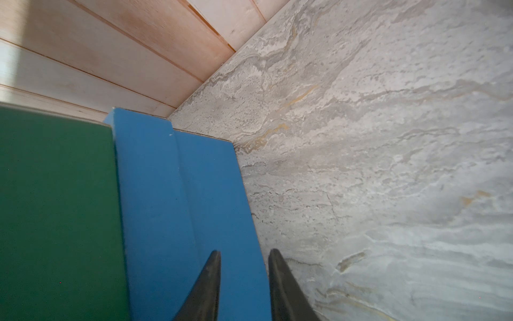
The end effector points straight at the blue box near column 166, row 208 after shifting 5.1 centimeters left and 1.1 centimeters up.
Along where the gripper points, the separation between its tips and the blue box is 2.5 centimeters.
